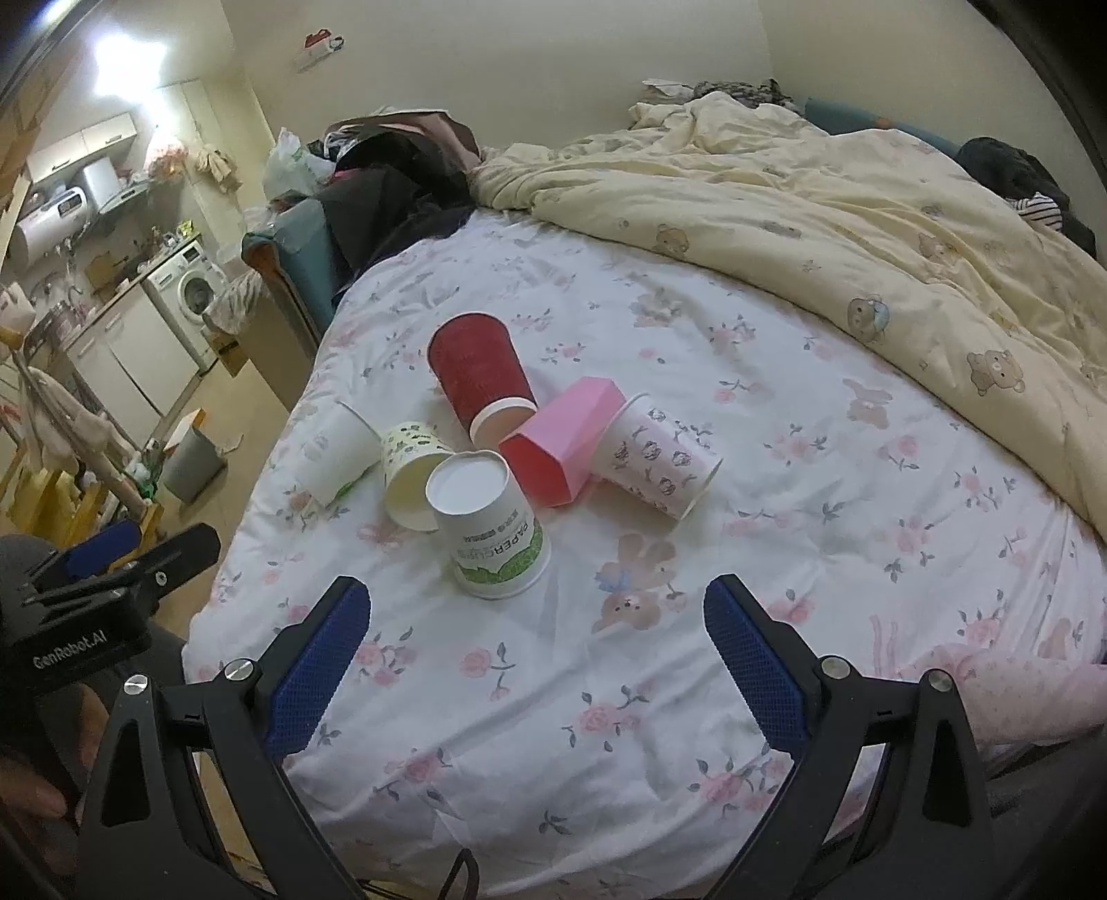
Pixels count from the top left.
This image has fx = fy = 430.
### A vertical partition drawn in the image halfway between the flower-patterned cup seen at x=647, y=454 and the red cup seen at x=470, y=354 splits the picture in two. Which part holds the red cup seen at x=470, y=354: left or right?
left

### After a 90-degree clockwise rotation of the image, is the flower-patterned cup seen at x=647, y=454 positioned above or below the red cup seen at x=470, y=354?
below

